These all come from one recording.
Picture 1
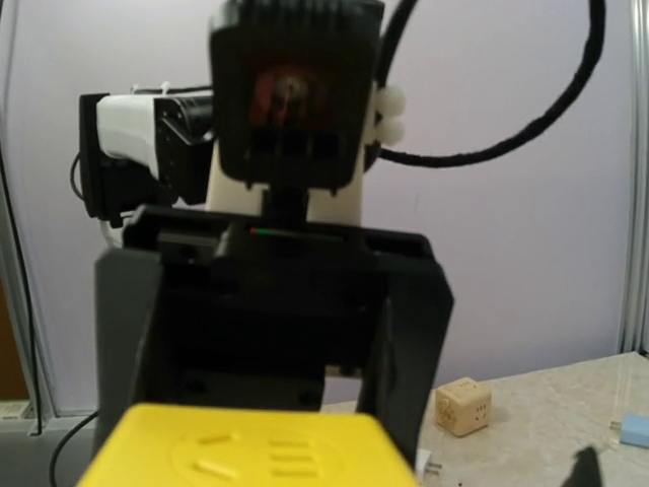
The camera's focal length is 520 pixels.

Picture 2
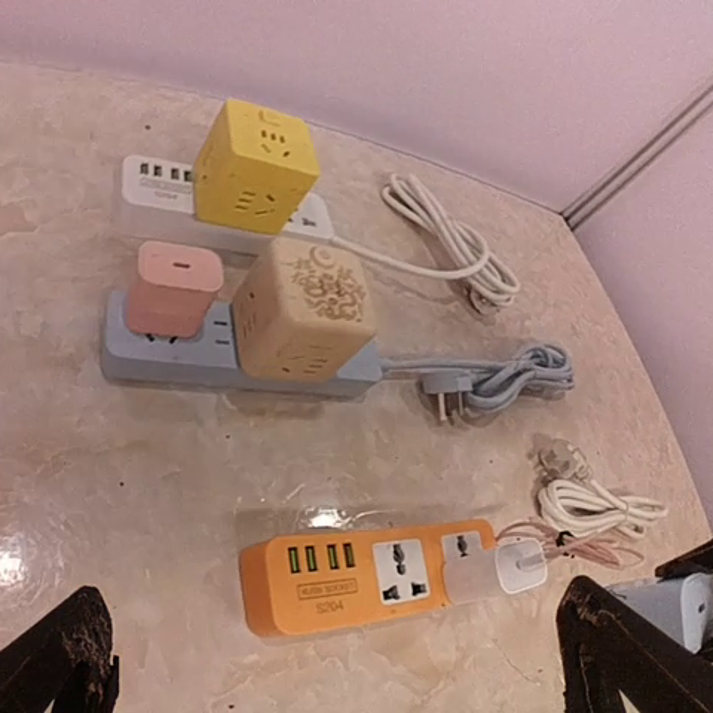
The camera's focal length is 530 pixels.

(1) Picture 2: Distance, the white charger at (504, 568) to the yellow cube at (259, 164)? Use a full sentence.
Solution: The white charger at (504, 568) and the yellow cube at (259, 164) are 0.258 m apart.
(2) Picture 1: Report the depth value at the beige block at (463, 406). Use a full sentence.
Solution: The beige block at (463, 406) appears at a camera distance of 0.644 m.
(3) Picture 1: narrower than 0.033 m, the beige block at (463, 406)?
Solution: No.
